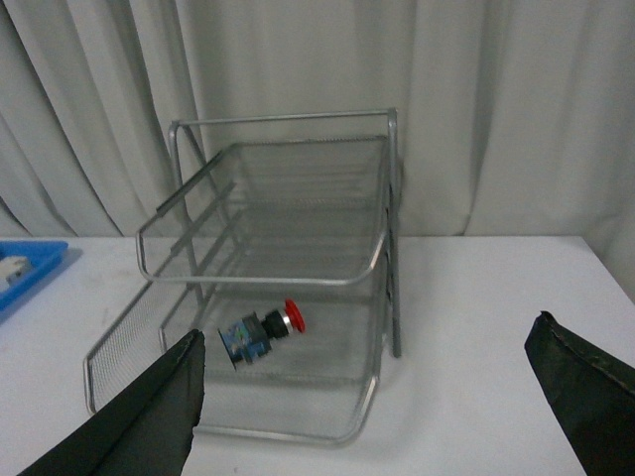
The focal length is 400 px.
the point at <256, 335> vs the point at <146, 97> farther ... the point at <146, 97>
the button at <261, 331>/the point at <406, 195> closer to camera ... the button at <261, 331>
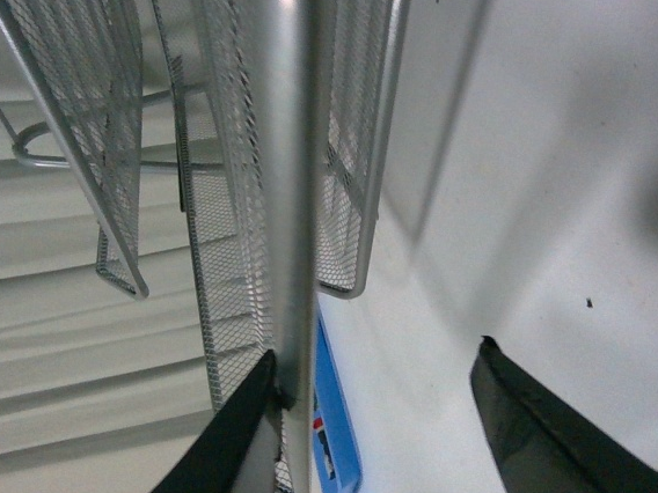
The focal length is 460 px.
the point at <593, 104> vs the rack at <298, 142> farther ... the point at <593, 104>
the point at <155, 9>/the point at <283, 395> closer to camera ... the point at <283, 395>
